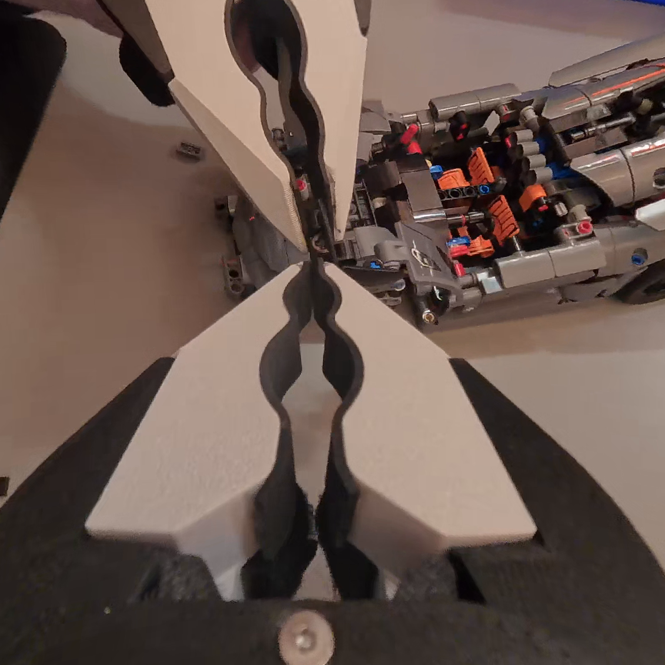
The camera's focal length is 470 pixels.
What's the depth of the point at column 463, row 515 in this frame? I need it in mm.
68 mm

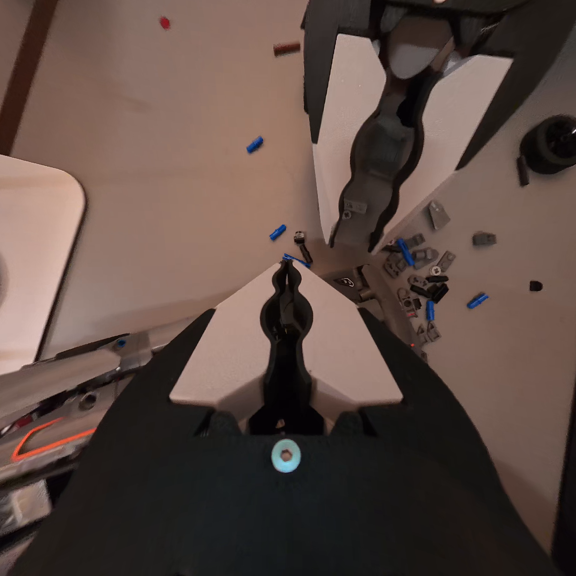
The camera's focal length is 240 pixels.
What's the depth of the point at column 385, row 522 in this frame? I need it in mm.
41 mm

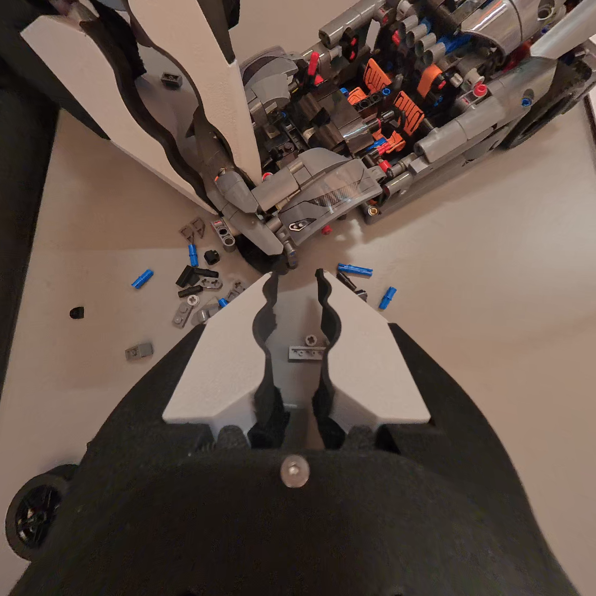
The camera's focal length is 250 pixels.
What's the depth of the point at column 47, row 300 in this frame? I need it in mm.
180 mm

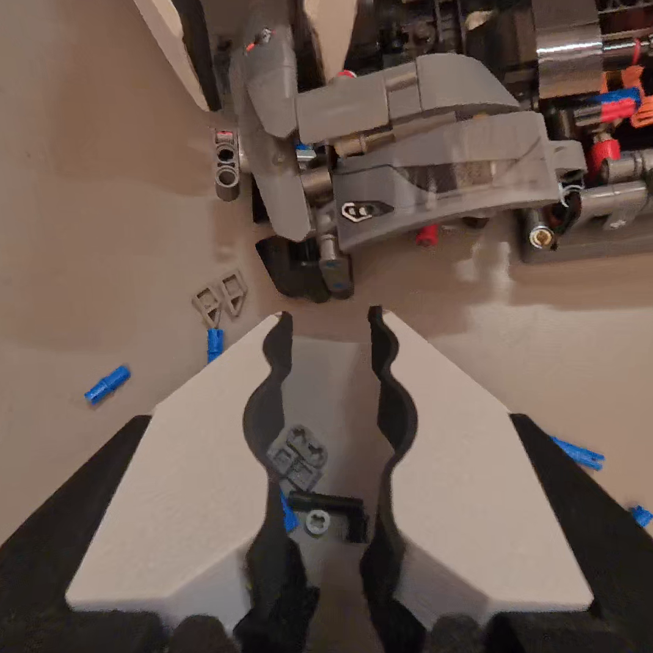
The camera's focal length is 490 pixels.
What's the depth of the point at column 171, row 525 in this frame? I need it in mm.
70 mm

